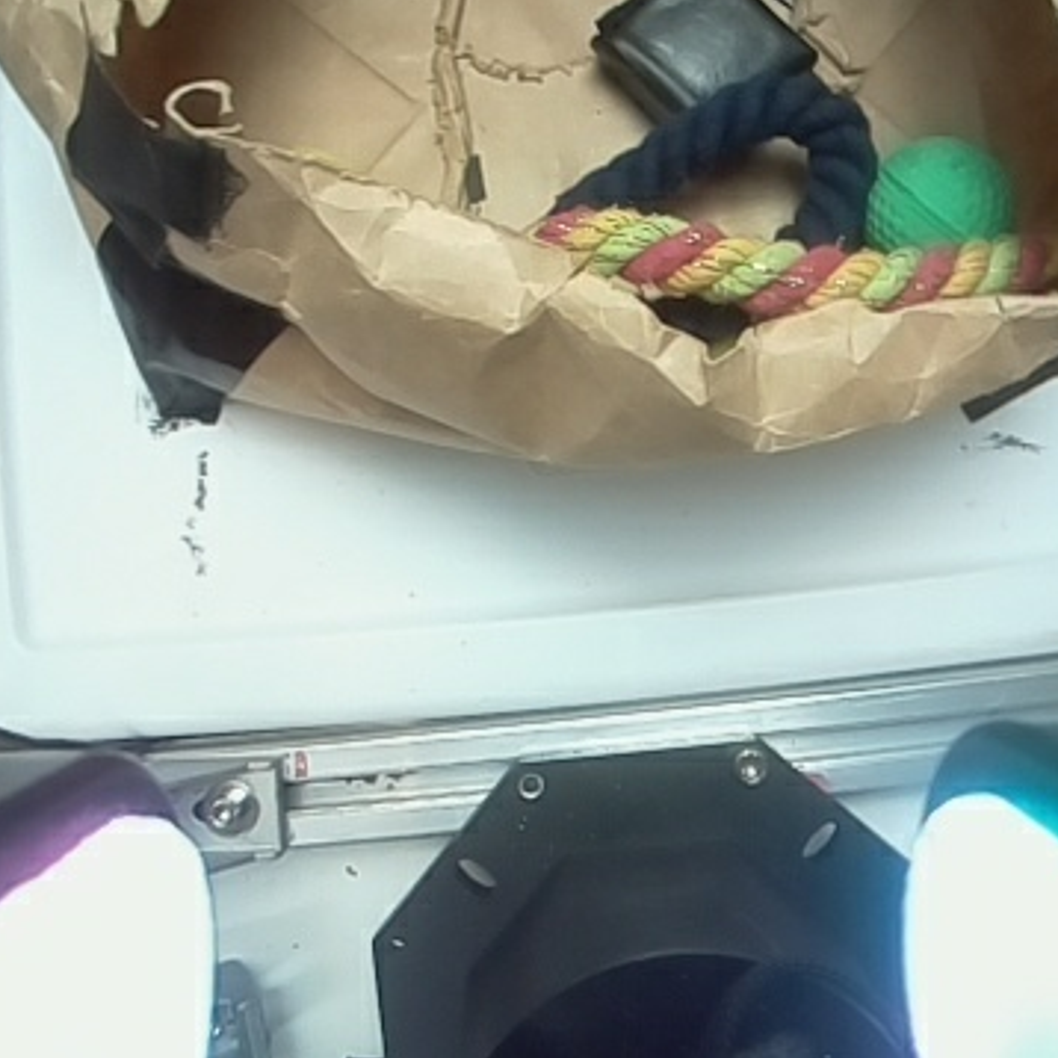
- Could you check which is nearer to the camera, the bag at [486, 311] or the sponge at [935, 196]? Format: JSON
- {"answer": "bag"}
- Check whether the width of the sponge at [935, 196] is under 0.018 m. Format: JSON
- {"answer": false}
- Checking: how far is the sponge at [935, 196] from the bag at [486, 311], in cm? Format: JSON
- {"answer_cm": 15}
